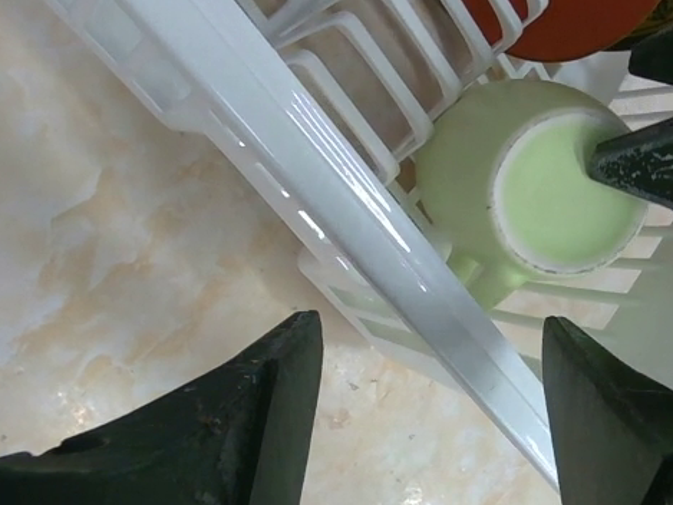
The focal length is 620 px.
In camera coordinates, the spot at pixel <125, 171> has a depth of 10 in.
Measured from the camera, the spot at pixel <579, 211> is 8 in away.
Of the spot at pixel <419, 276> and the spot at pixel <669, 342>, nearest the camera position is the spot at pixel <419, 276>.
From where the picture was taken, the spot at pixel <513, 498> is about 14 in away.
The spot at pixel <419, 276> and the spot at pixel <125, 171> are 6 in apart.
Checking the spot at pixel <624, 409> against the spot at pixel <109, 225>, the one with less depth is the spot at pixel <624, 409>.
